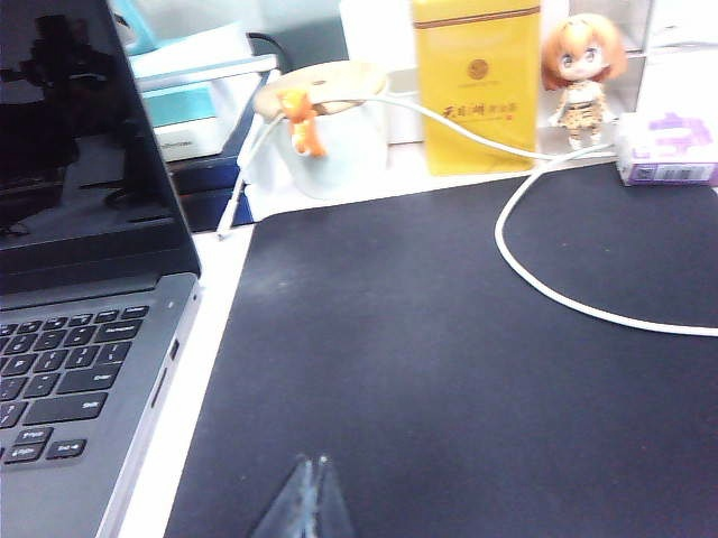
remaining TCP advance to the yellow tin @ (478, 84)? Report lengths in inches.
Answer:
13 inches
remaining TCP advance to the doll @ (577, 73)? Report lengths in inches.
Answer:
13 inches
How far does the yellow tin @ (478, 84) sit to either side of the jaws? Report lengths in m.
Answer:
right: 0.08 metres
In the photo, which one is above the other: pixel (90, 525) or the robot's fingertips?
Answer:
the robot's fingertips
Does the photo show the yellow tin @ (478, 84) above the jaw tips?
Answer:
yes
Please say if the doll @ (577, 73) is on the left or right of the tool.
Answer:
right
